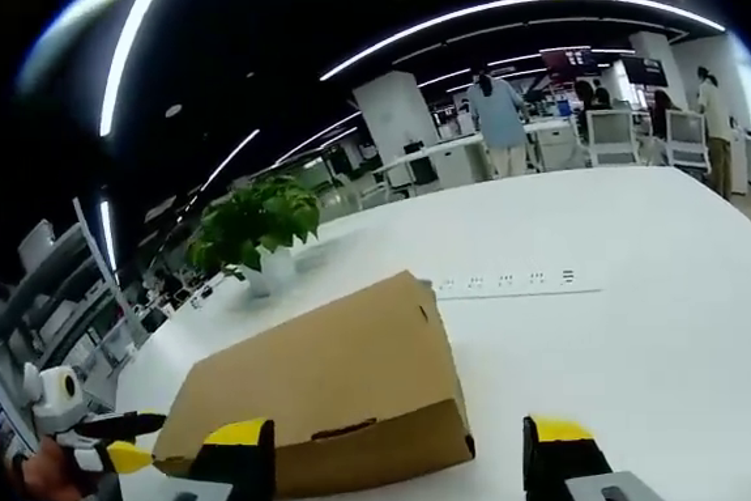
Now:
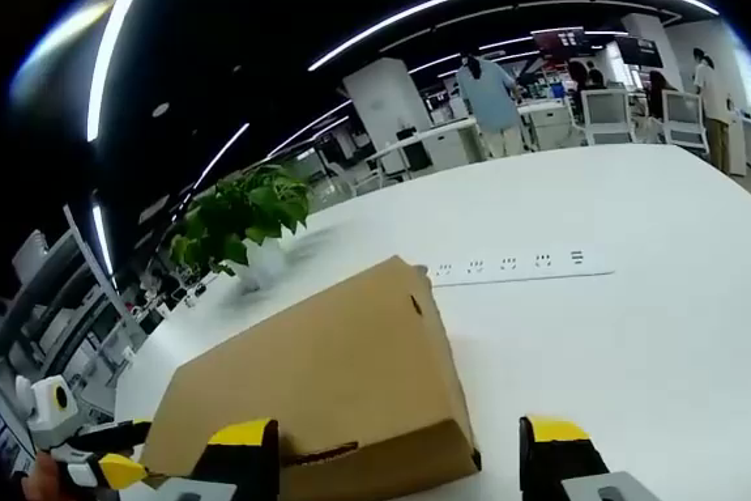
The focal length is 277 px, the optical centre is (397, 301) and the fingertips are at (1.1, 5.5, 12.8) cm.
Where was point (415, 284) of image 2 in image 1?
[423, 297]
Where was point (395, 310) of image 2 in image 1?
[403, 318]
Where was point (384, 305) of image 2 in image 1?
[394, 314]
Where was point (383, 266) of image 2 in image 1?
[394, 279]
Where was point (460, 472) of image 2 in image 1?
[455, 459]
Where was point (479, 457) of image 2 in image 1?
[473, 442]
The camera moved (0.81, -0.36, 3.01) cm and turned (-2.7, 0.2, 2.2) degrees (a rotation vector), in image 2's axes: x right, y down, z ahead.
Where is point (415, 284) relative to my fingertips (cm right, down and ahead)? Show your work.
Match in image 1: (423, 297)
Lens distortion: small
With the camera's turn undone = (423, 297) rotated by (2.7, -0.2, -2.2) degrees = (422, 283)
Disparity in x = 422 - 415 = 7 px, too small to triangulate
Estimated depth ≈ 17.2 cm
Right of the camera = (x - centre x) × depth / focal length = (415 - 397) × 17.2 / 277 = 1.1 cm
Down from the camera = (y - centre y) × depth / focal length = (284 - 301) × 17.2 / 277 = -1.1 cm
From the fingertips = (right, down, depth) - fingertips = (1.1, -1.1, 17.2) - (1.1, 5.5, 12.8) = (0.0, -6.6, 4.4) cm
If I closed now, would that point be between the fingertips? no
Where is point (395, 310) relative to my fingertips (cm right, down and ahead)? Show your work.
Match in image 1: (403, 318)
Lens distortion: small
With the camera's turn undone = (403, 318) rotated by (2.7, -0.2, -2.2) degrees = (402, 305)
Disparity in x = 402 - 395 = 7 px, too small to triangulate
Estimated depth ≈ 15.6 cm
Right of the camera = (x - centre x) × depth / focal length = (395 - 397) × 15.6 / 277 = -0.1 cm
Down from the camera = (y - centre y) × depth / focal length = (310 - 301) × 15.6 / 277 = 0.5 cm
From the fingertips = (right, down, depth) - fingertips = (-0.1, 0.5, 15.6) - (1.1, 5.5, 12.8) = (-1.2, -5.0, 2.8) cm
If I closed now, would that point be between the fingertips? no
